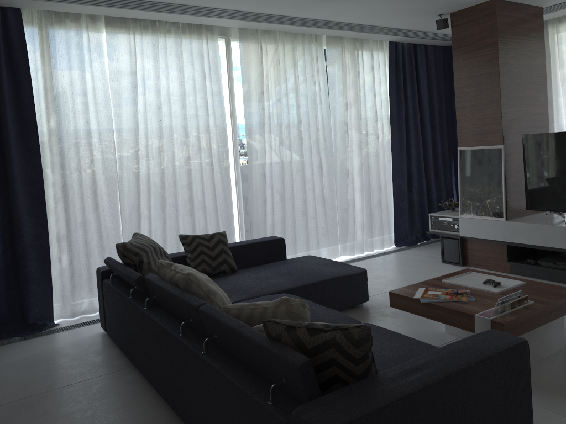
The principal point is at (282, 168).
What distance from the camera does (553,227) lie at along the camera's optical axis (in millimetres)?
4123

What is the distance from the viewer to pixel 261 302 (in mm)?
2159

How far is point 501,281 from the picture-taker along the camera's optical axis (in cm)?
316

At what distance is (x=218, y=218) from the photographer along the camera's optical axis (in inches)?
189

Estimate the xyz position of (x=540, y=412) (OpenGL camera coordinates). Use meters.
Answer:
(1.19, -1.13, -2.25)

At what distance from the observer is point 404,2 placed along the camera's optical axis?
14.4 ft

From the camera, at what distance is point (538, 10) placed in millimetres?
4847

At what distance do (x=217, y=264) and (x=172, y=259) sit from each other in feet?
1.20

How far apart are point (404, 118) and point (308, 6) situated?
2.37m

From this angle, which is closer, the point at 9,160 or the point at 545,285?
the point at 545,285

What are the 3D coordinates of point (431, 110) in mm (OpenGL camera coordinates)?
(1973, 774, -6467)

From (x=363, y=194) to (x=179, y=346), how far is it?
3808 millimetres

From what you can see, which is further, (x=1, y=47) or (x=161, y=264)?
(x=1, y=47)

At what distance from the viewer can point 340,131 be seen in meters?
5.65

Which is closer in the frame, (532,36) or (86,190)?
(86,190)

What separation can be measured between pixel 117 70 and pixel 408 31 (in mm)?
3206

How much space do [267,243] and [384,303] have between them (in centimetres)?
114

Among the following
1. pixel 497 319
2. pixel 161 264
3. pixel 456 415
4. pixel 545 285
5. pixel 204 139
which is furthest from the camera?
pixel 204 139

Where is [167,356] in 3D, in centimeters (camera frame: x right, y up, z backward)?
(-58, -94, -244)

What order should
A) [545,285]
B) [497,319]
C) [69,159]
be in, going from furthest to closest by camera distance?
[69,159] → [545,285] → [497,319]

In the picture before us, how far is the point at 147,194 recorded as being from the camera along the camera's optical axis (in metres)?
4.45

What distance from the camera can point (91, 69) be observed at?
418 centimetres

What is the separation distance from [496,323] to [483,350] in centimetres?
81
